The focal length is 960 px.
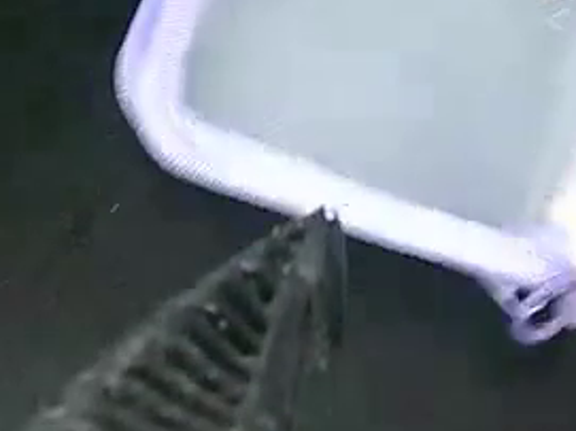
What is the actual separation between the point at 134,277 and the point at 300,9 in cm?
8.2

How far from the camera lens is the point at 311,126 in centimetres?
26.1

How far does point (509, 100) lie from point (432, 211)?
0.039 metres

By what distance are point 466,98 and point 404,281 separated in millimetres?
54

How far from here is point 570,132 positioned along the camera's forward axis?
26.6 centimetres

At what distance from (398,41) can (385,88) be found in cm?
1.4

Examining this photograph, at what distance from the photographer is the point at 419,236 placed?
26.2 centimetres

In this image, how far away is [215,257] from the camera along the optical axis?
0.260m

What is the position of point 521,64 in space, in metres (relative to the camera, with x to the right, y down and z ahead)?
(0.066, -0.043, 0.265)

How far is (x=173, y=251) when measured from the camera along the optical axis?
25.9 cm

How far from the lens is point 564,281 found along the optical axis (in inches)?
10.12

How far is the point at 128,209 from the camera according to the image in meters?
0.258

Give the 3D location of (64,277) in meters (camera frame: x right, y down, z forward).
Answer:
(-0.055, 0.015, 0.257)

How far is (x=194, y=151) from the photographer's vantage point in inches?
10.16

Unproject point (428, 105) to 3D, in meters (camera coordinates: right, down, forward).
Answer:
(0.038, -0.030, 0.263)

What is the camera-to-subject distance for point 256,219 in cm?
26.1

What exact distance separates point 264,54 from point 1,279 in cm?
8.6

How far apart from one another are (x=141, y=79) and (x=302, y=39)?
0.142 feet
